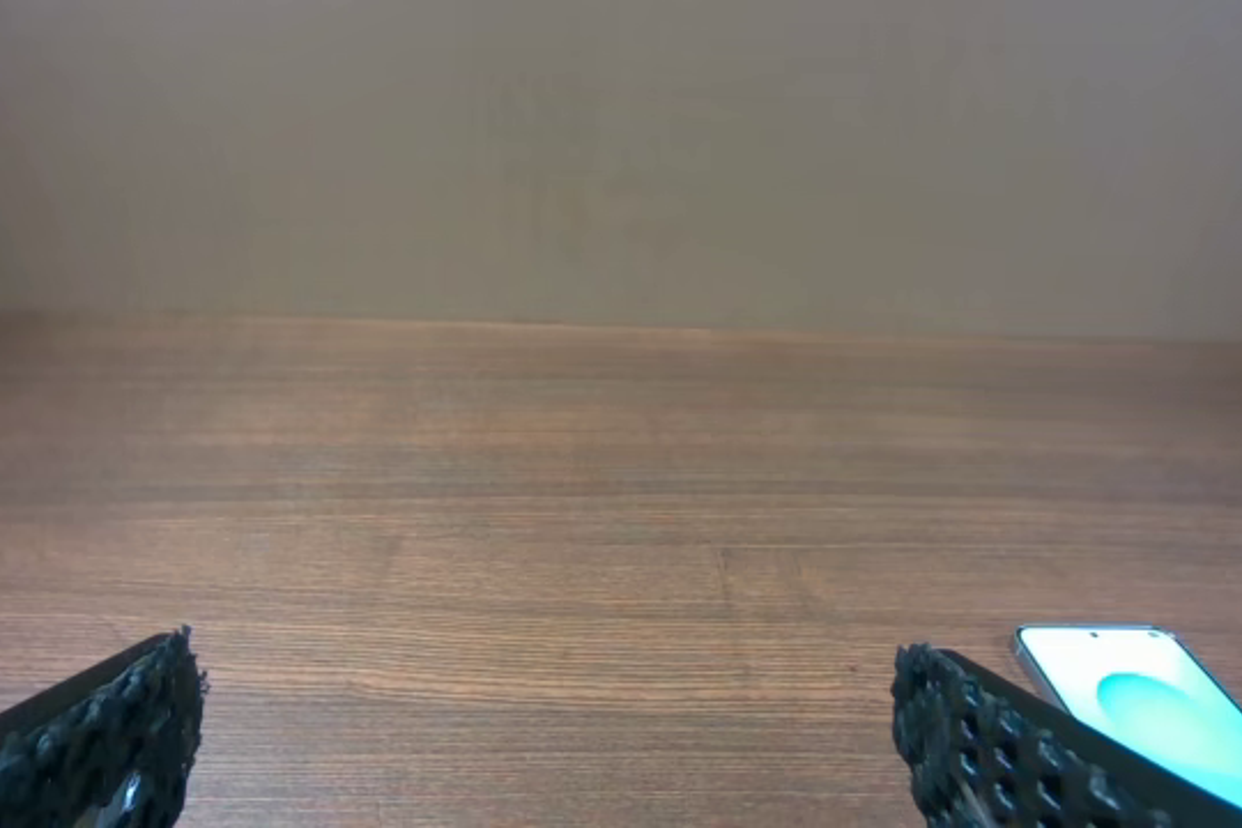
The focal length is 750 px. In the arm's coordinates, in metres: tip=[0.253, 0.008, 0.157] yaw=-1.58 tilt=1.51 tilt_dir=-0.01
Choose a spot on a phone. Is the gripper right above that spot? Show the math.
Phone: at (1162, 700)
Going straight down, the gripper lands: below the picture
Offset right in the picture ≈ 0.245 m
Offset up in the picture ≈ 0.137 m
Picture right, in the arm's axes = (cos(yaw), sin(yaw)) = (cos(-1.58), sin(-1.58)) = (-0.009, -1.000)
Picture up, in the arm's axes = (-sin(yaw), cos(yaw)) = (1.000, -0.009)
Move = offset right * picture right + offset up * picture up = 0.245 * (-0.009, -1.000) + 0.137 * (1.000, -0.009) = (0.135, -0.246) m
Goal = tip + move = (0.253, 0.008) + (0.135, -0.246) = (0.388, -0.238) m
Length of the move = sqrt(0.135^2 + (-0.246)^2) = 0.281 m
Lined up (within 0.02 m)? 0.281 >= 0.02, so no
